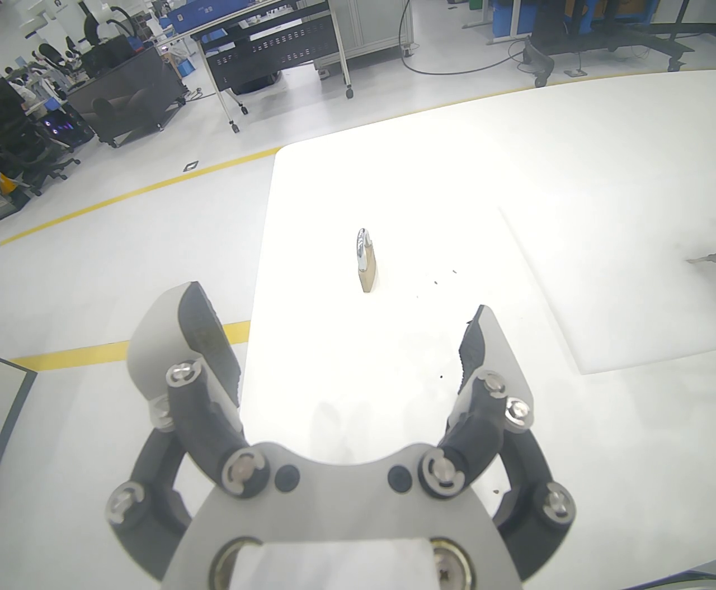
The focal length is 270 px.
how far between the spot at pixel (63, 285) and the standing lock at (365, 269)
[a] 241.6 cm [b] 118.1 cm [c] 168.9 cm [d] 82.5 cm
[a]
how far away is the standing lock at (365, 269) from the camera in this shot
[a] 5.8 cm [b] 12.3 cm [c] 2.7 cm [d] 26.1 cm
[d]
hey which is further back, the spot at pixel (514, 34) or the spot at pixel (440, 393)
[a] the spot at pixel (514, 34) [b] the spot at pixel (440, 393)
[a]
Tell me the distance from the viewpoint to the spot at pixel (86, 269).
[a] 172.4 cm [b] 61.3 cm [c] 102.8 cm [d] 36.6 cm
[a]
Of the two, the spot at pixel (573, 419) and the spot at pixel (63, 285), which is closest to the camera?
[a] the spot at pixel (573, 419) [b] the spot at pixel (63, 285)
[a]
